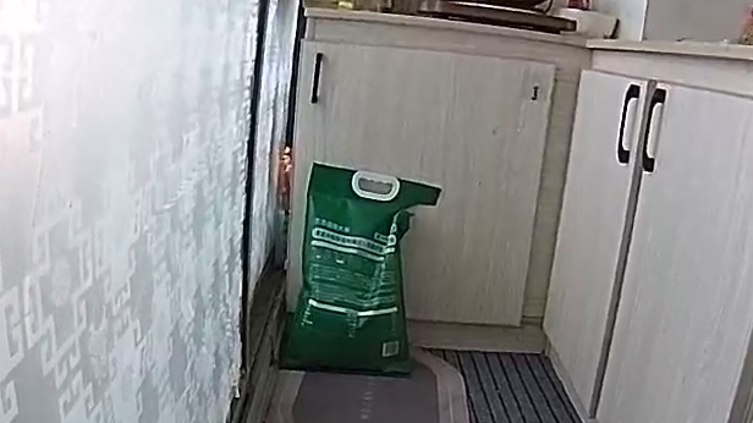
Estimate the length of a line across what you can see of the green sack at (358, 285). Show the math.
True size: about 41.0 cm
Edges: (345, 369), (376, 172)
Apparent size = sqrt((376 - 345)^2 + (369 - 172)^2) = 199 px
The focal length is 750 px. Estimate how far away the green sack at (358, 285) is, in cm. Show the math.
Depth = focal length * true size / apparent size = 750 * 41.0 / 199 = 154.5 cm
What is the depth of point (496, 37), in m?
1.468
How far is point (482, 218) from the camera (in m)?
1.608
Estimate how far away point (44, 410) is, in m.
0.347
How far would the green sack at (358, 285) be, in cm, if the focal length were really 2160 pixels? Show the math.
Depth = focal length * true size / apparent size = 2160 * 41.0 / 199 = 445.0 cm
